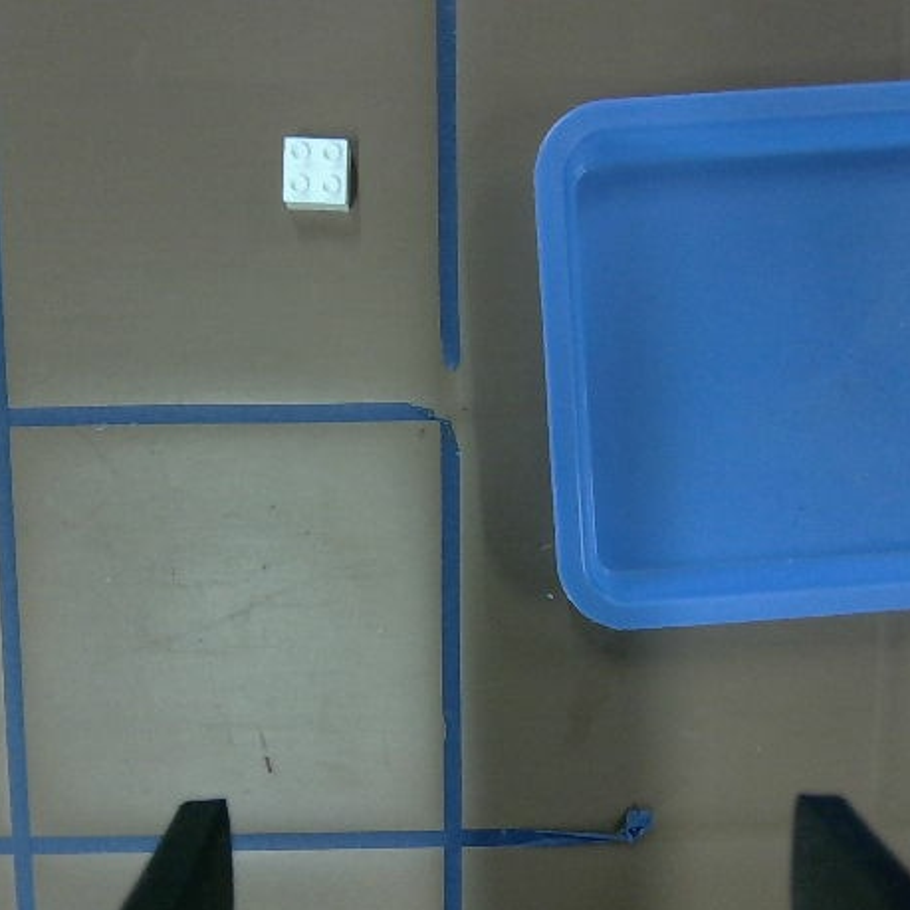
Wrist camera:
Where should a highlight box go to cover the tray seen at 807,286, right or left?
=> Right
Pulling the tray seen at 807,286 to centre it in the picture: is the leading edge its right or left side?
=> Left
